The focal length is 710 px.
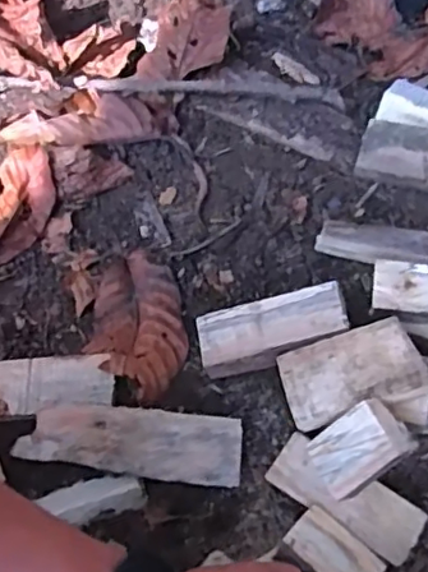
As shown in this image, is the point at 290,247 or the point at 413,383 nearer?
the point at 413,383

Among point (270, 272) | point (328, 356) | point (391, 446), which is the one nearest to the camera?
point (391, 446)

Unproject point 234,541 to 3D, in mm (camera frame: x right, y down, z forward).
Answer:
(15, 187, 530)

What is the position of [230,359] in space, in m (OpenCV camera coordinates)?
(0.013, 0.057, 0.555)

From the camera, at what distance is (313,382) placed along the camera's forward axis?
0.53 meters

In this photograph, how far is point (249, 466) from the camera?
0.55 metres

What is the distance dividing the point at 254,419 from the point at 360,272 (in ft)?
0.51

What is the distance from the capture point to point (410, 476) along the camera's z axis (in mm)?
535

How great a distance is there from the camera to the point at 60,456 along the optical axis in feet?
1.78

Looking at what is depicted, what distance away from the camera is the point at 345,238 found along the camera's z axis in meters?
0.58

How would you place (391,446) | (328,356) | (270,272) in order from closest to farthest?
(391,446) < (328,356) < (270,272)

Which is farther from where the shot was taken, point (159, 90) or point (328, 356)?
point (159, 90)

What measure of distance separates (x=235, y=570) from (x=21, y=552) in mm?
139

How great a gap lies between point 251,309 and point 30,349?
19.0 centimetres

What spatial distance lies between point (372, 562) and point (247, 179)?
338 millimetres

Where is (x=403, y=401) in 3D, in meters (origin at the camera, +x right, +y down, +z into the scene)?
(0.136, 0.083, 0.524)

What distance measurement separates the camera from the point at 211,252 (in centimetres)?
63.1

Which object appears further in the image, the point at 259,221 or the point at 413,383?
the point at 259,221

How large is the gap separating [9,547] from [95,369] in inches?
7.77

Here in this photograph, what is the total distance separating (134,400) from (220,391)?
0.07 meters

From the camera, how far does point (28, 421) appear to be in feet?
1.86

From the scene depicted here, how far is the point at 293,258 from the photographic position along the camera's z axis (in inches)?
24.55

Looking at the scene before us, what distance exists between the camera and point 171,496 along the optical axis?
1.762 ft
